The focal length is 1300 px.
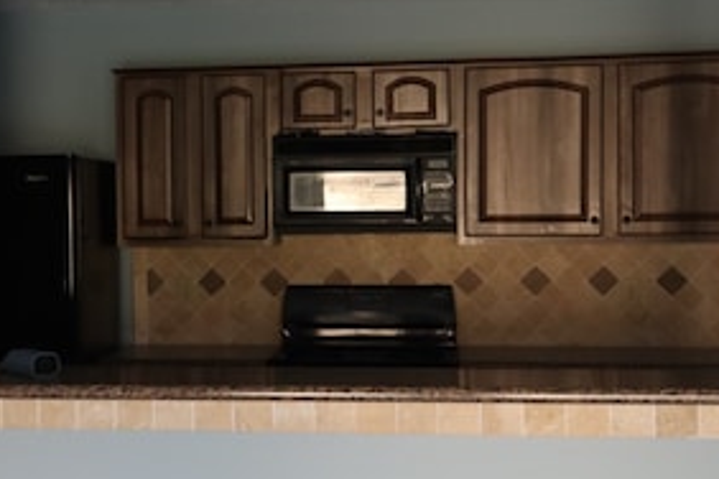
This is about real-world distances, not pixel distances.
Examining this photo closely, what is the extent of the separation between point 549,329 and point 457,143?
924 mm

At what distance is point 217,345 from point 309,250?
555 millimetres

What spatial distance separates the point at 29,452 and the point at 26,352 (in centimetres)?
26

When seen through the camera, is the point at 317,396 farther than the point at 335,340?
No

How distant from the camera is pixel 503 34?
5.31 metres

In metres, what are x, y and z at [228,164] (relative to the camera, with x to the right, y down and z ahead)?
(-0.52, -0.30, 5.10)

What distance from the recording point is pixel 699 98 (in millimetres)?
5055

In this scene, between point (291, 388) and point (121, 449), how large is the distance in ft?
1.47

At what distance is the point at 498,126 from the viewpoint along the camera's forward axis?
5.07 meters

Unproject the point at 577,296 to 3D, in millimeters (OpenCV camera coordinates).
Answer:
(876, 235, 5447)

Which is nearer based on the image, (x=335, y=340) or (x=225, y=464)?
(x=225, y=464)

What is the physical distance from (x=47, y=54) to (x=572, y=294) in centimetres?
239

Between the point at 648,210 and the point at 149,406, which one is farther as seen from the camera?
the point at 648,210

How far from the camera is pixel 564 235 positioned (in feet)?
16.6

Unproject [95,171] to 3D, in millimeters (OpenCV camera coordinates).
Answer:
(-1038, -268, 5062)

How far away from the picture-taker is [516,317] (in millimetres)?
5453

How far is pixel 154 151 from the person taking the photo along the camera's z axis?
16.8 ft

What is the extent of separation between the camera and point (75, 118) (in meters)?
5.37

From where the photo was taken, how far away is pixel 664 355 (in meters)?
5.27

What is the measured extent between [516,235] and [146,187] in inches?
56.9

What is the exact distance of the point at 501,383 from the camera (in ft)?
10.3
